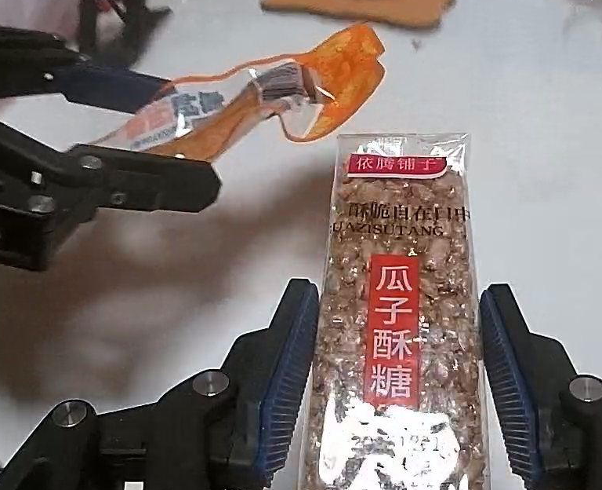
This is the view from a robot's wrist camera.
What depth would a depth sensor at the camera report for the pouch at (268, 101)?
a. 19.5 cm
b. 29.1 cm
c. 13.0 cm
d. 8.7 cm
a
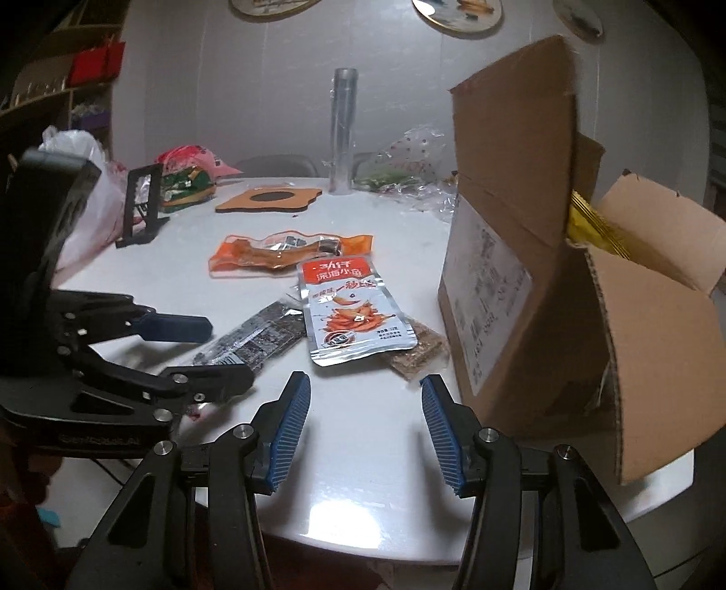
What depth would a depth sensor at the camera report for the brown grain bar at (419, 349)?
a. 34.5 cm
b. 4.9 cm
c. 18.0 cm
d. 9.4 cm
c
